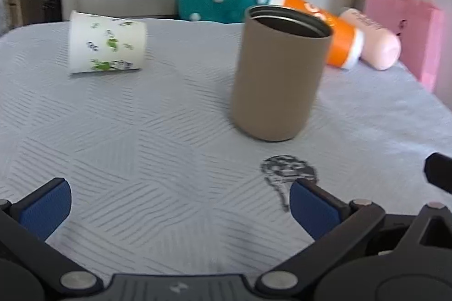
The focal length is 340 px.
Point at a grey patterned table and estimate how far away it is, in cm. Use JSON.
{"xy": [127, 139], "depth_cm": 28.3}
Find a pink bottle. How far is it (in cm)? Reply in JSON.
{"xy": [372, 39], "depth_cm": 42.2}
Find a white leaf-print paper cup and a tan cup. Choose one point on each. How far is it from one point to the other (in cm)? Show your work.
White leaf-print paper cup: at (107, 42), depth: about 33.9 cm
Tan cup: at (280, 73), depth: about 25.2 cm
Offset across the image: about 15.4 cm
Depth offset = 33.9 - 25.2 = 8.7 cm
Distance = sqrt(offset across the image^2 + depth offset^2) = sqrt(15.4^2 + 8.7^2) = 17.7 cm
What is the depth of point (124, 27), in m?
0.35
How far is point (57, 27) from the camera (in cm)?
46.6
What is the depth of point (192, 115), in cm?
31.8
